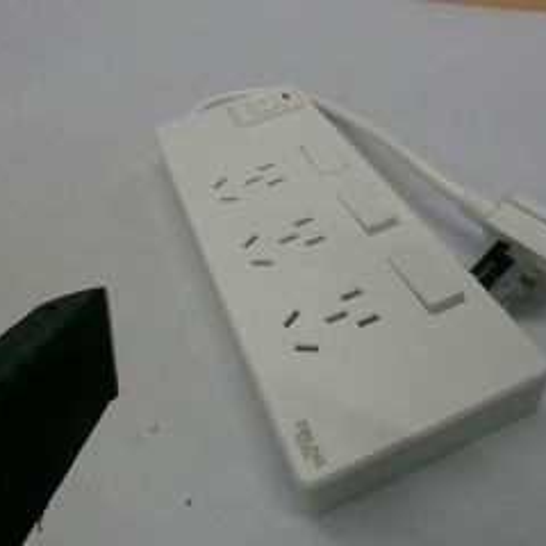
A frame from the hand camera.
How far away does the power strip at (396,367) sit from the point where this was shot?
15.6 centimetres
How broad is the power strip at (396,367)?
8.4 centimetres
